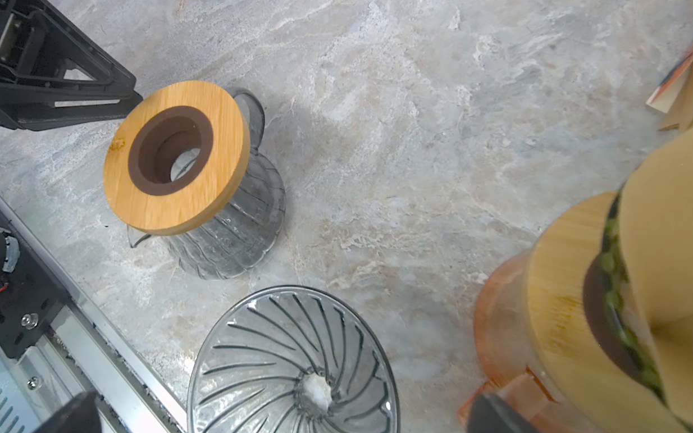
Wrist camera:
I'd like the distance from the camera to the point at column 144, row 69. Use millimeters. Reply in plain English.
The distance between the lens and the point at column 144, row 69 is 401 mm.

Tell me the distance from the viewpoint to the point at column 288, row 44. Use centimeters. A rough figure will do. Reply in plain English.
Seen from the camera, the point at column 288, row 44 lies at a depth of 38 cm.

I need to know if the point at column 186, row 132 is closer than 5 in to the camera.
No.

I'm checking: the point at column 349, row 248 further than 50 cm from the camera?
No.

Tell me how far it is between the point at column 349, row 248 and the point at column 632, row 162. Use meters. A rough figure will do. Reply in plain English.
The distance separating the point at column 349, row 248 and the point at column 632, row 162 is roughly 0.20 m.

